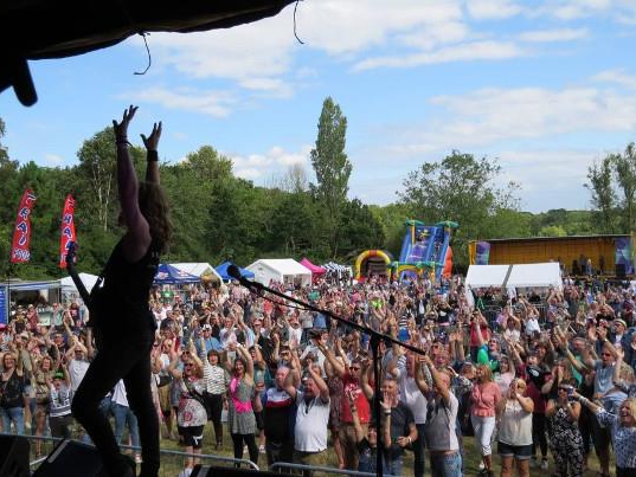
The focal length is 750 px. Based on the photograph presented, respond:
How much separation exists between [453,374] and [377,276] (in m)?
30.5

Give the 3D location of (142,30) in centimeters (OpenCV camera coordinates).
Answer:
(-52, -62, 223)

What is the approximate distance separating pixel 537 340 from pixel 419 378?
3862 mm

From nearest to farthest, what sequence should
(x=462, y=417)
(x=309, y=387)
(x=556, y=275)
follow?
(x=309, y=387)
(x=462, y=417)
(x=556, y=275)

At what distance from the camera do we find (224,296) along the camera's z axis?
25.0 meters

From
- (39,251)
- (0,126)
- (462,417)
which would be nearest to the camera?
(462,417)

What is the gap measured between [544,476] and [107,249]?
34.5m

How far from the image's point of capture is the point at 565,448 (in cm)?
753

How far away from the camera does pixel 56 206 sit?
40.5m

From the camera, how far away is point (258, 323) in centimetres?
1348

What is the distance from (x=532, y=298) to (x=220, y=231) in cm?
3563

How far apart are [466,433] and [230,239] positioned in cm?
4700

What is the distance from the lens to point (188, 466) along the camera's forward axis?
5.82 meters

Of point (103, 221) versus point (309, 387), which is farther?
point (103, 221)

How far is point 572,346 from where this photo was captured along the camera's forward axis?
31.8ft

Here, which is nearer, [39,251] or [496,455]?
[496,455]

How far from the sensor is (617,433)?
6.88 meters

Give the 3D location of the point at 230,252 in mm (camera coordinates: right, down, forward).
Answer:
(-6391, 1037, 54441)

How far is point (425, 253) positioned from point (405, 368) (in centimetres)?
3341

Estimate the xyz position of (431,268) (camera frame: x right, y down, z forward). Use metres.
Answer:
(6.15, 1.60, 40.20)

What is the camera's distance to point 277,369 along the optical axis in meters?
8.07

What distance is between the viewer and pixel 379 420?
103 inches

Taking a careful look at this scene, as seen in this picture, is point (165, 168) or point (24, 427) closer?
point (24, 427)
